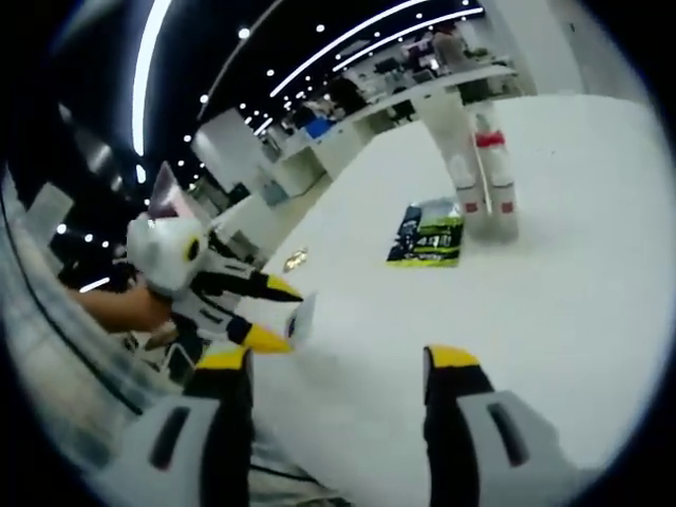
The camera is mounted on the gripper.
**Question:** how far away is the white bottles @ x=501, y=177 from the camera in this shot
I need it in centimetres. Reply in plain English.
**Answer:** The estimated depth of the white bottles @ x=501, y=177 from the camera is 18.6 cm.

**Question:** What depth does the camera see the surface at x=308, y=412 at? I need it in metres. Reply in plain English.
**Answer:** The surface at x=308, y=412 is at a depth of 0.218 m.

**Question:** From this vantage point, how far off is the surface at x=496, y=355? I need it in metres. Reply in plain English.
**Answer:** In this image, the depth of the surface at x=496, y=355 is roughly 0.162 m.

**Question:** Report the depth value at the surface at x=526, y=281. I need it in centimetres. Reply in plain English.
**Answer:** The depth of the surface at x=526, y=281 is 18.9 cm.

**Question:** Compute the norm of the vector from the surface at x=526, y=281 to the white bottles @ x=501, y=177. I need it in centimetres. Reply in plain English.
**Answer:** A string stretched from the surface at x=526, y=281 to the white bottles @ x=501, y=177 would measure 12.4 cm.

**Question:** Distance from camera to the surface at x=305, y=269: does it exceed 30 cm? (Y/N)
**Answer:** Y

